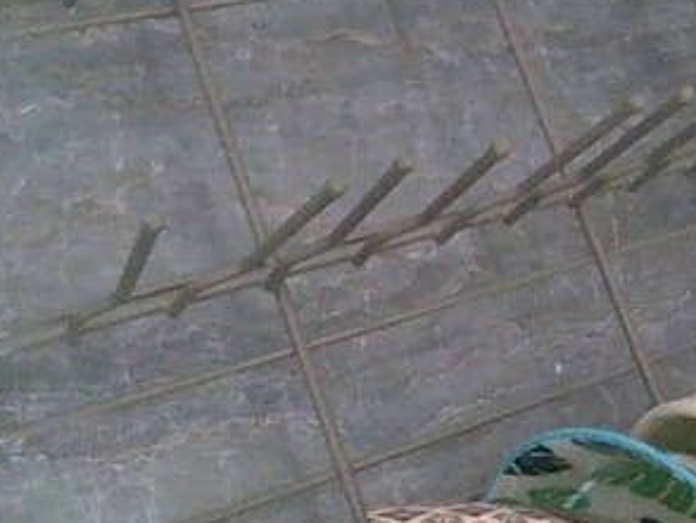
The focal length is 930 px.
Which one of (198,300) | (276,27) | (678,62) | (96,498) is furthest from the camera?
(678,62)

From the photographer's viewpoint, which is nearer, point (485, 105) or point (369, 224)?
point (369, 224)

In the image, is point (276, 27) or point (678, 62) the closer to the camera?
point (276, 27)

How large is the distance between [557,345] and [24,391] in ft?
0.597

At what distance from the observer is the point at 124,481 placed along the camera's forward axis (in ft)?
0.957

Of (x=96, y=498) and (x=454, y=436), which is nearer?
(x=96, y=498)

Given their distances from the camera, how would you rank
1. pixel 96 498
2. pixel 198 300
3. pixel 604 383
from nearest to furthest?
1. pixel 96 498
2. pixel 198 300
3. pixel 604 383

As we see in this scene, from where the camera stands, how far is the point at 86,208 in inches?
12.61

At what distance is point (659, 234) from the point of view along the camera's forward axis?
36.5cm

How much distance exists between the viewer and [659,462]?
0.206 meters

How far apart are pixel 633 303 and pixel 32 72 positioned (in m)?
0.231

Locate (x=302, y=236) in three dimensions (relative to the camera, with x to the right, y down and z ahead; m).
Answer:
(-0.015, -0.008, 0.332)

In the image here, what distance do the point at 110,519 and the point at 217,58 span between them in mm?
166

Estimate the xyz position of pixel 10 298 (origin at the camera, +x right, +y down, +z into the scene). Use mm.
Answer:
(-105, 12, 305)

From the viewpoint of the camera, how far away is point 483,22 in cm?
38.2

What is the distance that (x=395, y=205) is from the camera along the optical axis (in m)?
0.344

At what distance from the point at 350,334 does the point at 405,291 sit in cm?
2.6

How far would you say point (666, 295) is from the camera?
0.356m

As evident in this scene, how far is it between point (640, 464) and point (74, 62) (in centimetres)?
23.2

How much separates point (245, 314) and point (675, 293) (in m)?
0.168

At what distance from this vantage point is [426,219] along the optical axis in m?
0.323

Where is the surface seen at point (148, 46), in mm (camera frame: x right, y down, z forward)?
(-69, -75, 346)

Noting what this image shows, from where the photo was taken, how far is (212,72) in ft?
1.140
